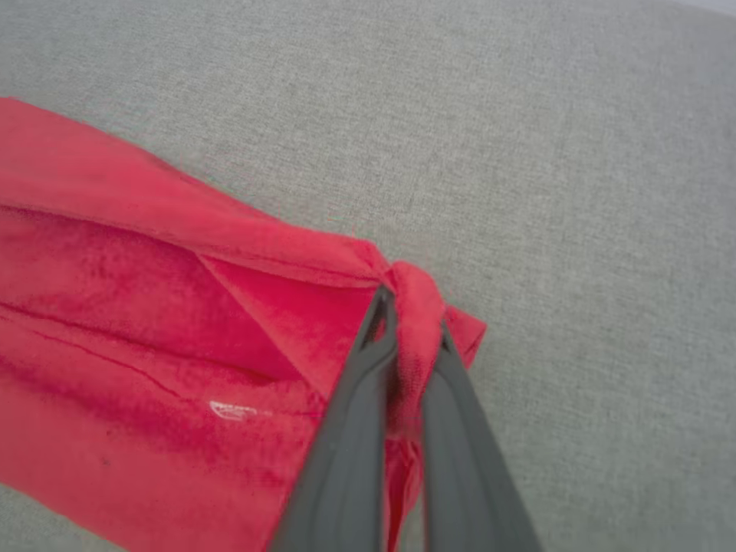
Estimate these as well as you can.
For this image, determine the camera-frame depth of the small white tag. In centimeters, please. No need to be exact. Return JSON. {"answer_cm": 16}
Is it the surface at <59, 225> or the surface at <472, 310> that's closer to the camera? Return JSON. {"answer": "surface at <472, 310>"}
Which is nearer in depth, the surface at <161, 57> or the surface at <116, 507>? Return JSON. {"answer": "surface at <116, 507>"}
